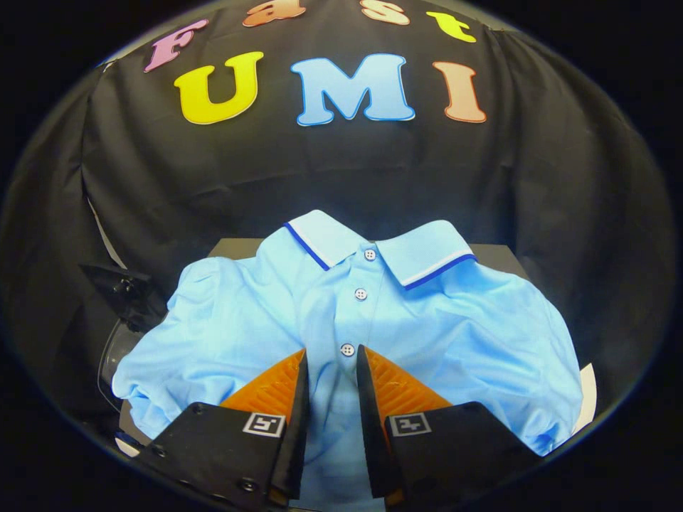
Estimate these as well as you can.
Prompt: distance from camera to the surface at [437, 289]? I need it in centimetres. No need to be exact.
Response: 17 centimetres from the camera.

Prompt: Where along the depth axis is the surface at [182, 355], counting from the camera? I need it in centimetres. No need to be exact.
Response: About 12 centimetres.

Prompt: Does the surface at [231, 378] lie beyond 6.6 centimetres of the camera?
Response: yes

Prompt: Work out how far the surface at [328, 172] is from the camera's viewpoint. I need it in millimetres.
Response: About 701 millimetres.

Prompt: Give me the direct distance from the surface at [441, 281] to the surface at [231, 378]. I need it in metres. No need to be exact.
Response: Around 0.17 metres, point to point.

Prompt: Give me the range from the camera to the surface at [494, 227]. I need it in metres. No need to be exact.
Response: Somewhere near 0.79 metres.

